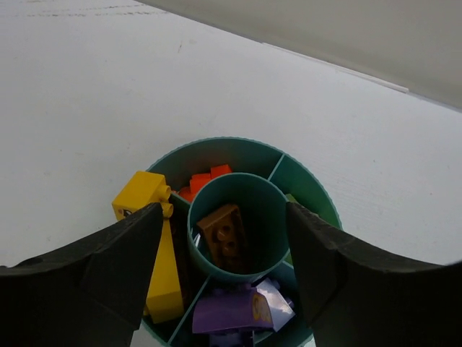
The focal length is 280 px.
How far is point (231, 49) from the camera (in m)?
0.401
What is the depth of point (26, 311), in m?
0.055
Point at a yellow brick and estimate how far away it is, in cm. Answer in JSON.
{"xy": [146, 187], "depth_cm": 16.7}
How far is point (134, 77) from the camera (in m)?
0.351
